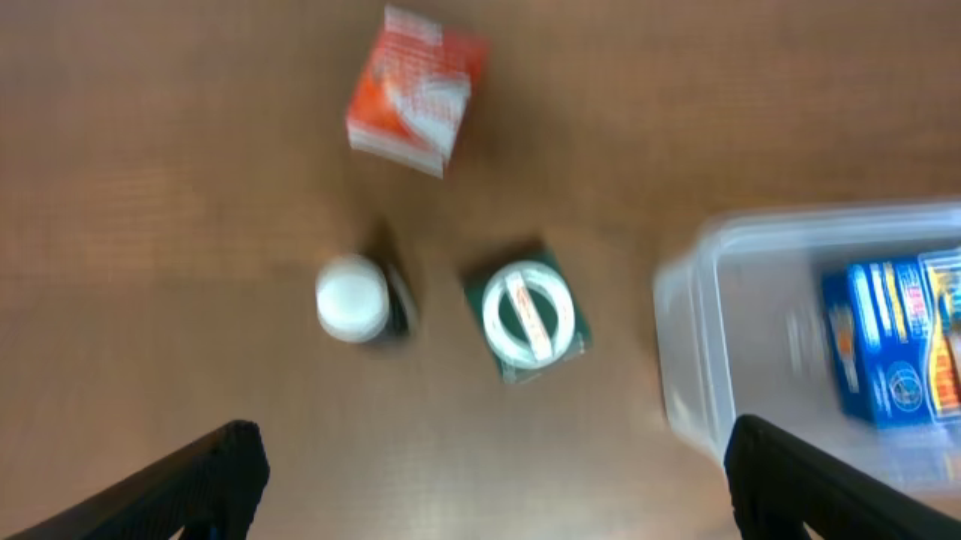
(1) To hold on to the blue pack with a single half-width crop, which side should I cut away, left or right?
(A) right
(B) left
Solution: (B) left
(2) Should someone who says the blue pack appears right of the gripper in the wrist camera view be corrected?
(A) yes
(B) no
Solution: (B) no
